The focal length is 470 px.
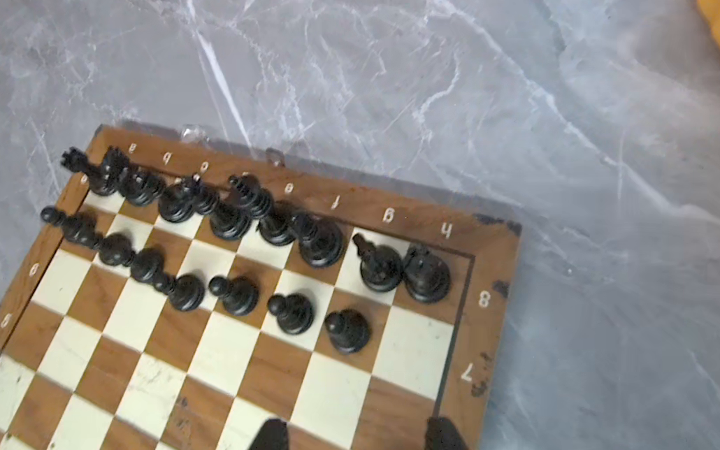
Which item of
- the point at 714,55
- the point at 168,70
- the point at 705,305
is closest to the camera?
the point at 705,305

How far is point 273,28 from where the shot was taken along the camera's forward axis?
0.920ft

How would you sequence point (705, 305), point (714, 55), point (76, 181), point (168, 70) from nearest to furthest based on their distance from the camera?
point (705, 305) < point (714, 55) < point (76, 181) < point (168, 70)

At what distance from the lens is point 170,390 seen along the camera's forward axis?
207 mm

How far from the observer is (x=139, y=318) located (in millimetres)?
221

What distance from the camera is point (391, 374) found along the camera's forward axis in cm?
18.5

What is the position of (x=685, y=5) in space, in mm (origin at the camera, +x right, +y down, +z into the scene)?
(155, -99, 217)

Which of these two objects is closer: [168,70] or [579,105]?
[579,105]

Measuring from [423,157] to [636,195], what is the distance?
0.301ft

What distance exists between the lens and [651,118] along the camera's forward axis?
20.5 centimetres

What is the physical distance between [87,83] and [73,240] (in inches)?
4.86

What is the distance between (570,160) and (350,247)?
10.4 centimetres

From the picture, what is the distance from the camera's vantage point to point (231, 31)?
289 mm

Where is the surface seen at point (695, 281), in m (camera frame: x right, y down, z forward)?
(0.126, 0.019, 0.182)

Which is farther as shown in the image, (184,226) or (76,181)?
(76,181)

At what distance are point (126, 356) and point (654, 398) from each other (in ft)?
0.699

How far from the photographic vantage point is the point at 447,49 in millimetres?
243

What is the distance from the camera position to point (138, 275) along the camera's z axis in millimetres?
220

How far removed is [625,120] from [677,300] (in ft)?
0.244

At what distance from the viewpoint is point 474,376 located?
0.580 ft

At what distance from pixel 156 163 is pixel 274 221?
0.090 meters

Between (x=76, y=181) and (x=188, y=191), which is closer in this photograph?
(x=188, y=191)

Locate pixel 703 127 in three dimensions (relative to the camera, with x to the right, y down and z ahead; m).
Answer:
(0.145, -0.040, 0.198)
